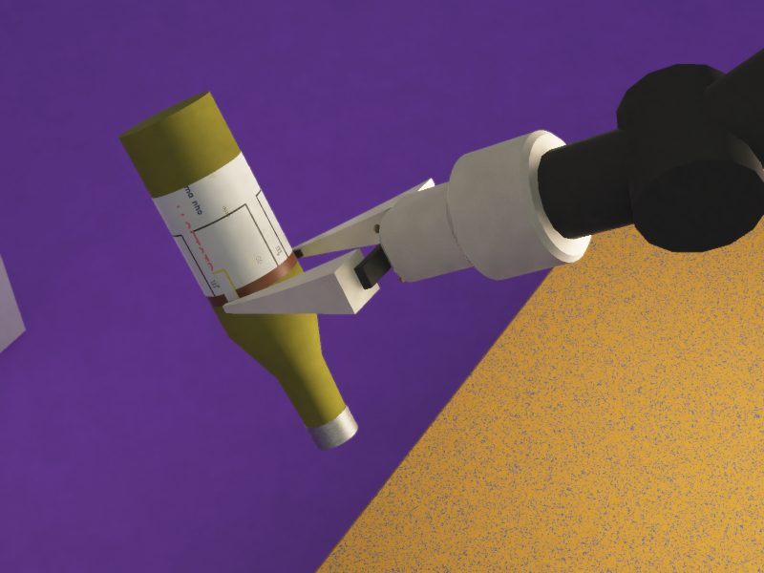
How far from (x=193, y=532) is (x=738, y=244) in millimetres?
886

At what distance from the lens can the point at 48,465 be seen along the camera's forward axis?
5.958 ft

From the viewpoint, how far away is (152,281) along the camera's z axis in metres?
2.055

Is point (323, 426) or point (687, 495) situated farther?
point (687, 495)

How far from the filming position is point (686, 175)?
0.549 metres

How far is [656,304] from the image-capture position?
48.05 inches

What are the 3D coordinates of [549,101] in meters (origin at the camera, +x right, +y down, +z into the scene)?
(0.323, -0.356, 2.365)

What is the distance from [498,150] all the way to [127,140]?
223mm

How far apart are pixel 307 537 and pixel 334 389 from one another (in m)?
1.014

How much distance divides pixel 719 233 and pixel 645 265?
0.686 meters

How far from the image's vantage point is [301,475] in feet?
5.935

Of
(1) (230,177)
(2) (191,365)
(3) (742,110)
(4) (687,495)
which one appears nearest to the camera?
(3) (742,110)

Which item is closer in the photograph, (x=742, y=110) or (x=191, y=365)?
(x=742, y=110)

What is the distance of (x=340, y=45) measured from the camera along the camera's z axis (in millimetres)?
2473

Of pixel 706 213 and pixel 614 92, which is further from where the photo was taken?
pixel 614 92

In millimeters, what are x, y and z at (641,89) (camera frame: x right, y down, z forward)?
(125, -95, 589)

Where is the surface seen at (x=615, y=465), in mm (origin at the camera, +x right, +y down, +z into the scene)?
(209, 160, 1096)

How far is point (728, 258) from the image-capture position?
4.140ft

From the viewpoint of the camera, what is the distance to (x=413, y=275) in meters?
0.666

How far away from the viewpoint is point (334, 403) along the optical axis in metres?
0.770

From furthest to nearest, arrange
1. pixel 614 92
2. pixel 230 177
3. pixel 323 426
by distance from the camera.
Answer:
pixel 614 92 → pixel 323 426 → pixel 230 177

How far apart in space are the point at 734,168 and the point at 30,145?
1916 millimetres

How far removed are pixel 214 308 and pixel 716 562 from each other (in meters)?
0.528
